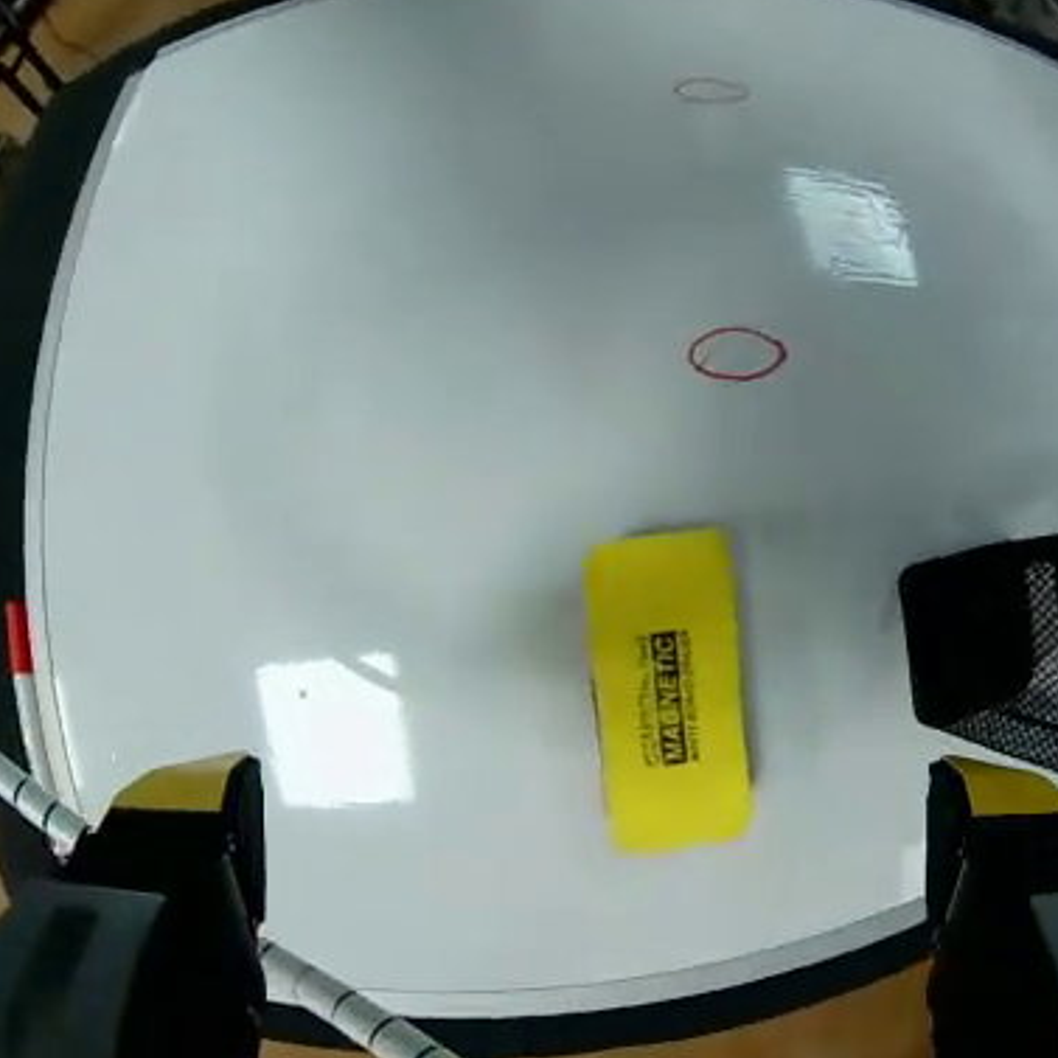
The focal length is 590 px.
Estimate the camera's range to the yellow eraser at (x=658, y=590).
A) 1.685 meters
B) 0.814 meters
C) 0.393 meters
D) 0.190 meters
D
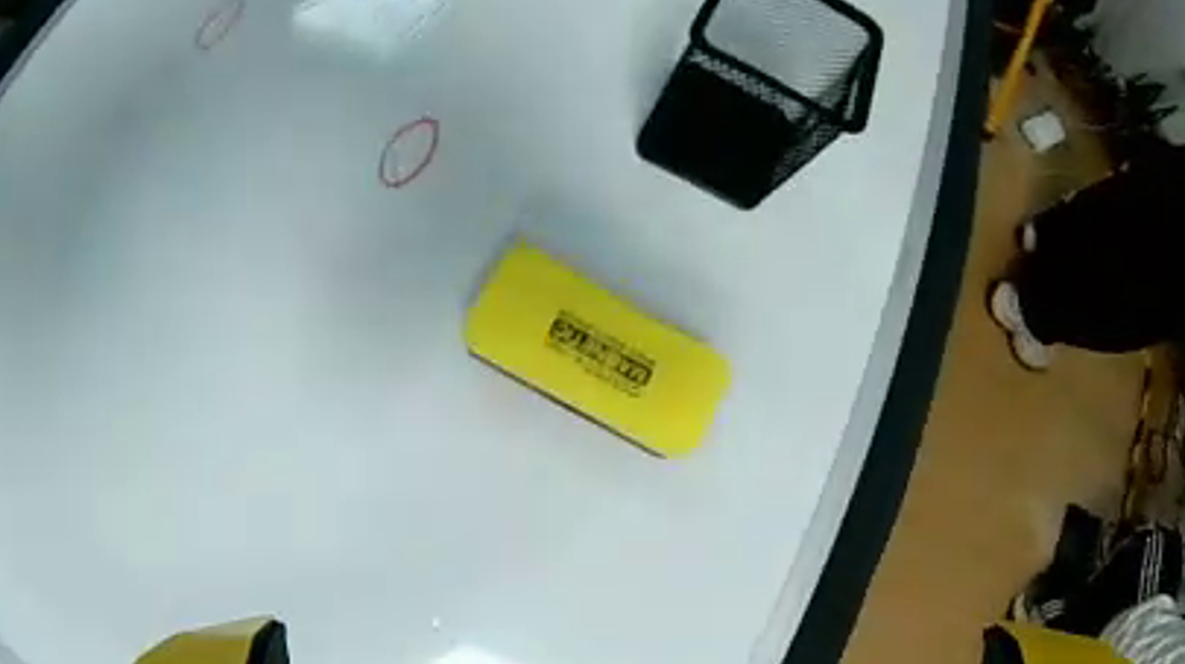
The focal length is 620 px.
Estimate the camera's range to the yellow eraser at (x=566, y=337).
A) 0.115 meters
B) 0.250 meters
B
